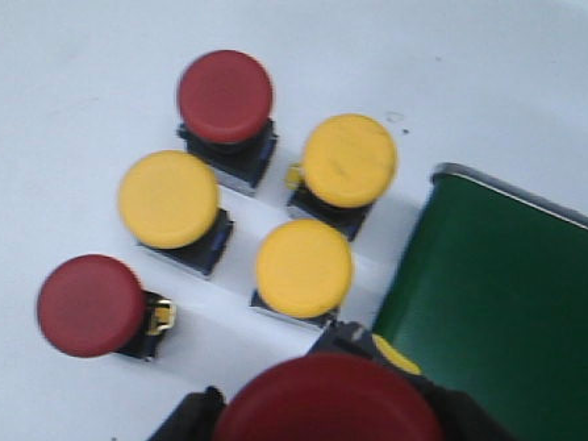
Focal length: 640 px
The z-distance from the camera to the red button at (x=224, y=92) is 25.3 centimeters.
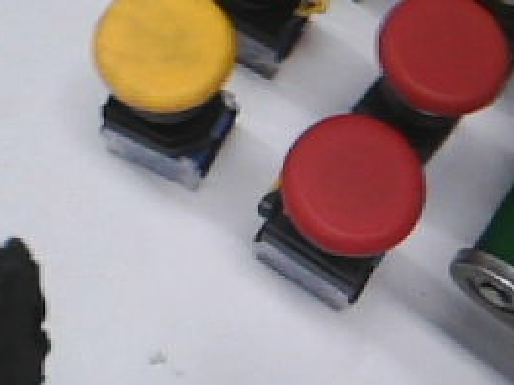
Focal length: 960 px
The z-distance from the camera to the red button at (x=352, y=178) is 24.9 centimeters.
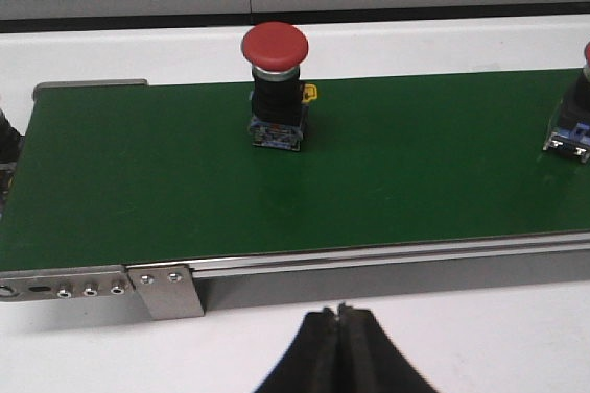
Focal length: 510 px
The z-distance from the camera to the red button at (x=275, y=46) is 28.9 centimeters.
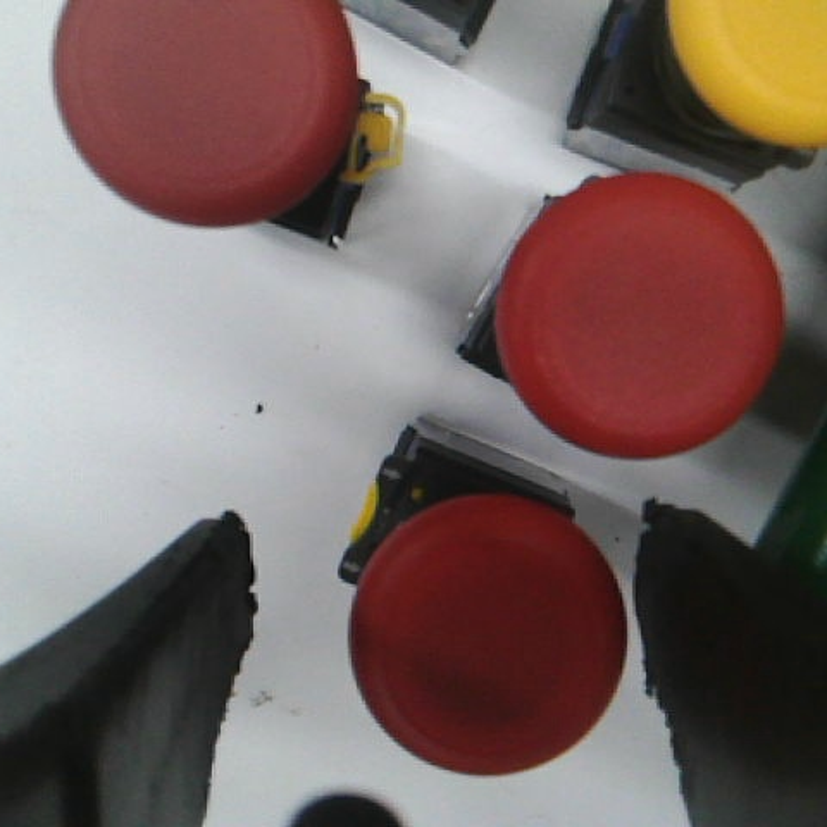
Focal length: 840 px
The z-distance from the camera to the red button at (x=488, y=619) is 11.3 centimeters.
